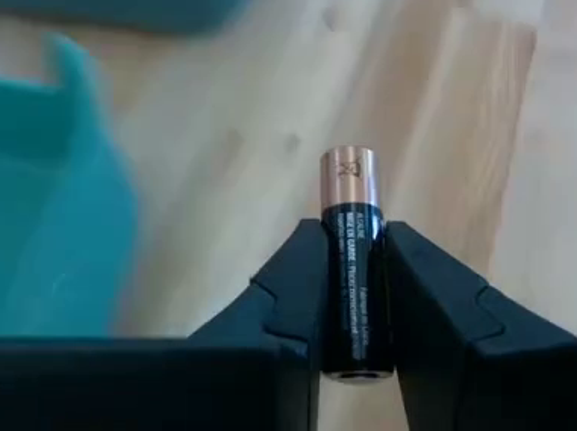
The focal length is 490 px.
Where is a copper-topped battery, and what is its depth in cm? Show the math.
Pixel: (349, 168)
Opposite edges: (322, 177), (376, 175)
Size in pixels = sqrt((376 - 322)^2 + (177 - 175)^2) = 54 px
Real size: about 1.1 cm
Depth = focal length * real size / size in pixels = 490 * 1.1 / 54 = 10.0 cm
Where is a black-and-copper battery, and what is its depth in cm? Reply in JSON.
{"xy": [356, 362], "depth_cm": 8.2}
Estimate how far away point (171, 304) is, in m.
0.190
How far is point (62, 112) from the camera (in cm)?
18.5
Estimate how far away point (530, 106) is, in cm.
22.6
